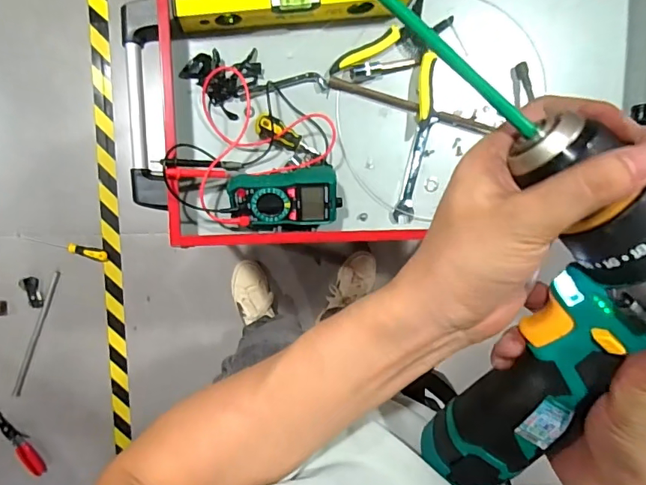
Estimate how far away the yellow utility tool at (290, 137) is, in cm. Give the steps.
Edge pixels: (254, 125), (318, 154)
Actual size across the view ≈ 9.3 cm
Size in the image = sqrt((318 - 254)^2 + (154 - 125)^2) = 70 px
Focal length ≈ 460 px
Depth = focal length * actual size / size in the image = 460 * 9.3 / 70 = 61.1 cm
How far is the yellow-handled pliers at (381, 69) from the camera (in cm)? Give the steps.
Edge pixels: (330, 84), (452, 18)
Actual size across the view ≈ 18.6 cm
Size in the image = sqrt((452 - 330)^2 + (84 - 18)^2) = 139 px
Depth = focal length * actual size / size in the image = 460 * 18.6 / 139 = 61.6 cm
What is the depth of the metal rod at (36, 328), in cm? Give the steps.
Edge pixels: (57, 270), (15, 398)
Actual size across the view ≈ 38.6 cm
Size in the image = sqrt((57 - 15)^2 + (398 - 270)^2) = 135 px
Depth = focal length * actual size / size in the image = 460 * 38.6 / 135 = 131.5 cm
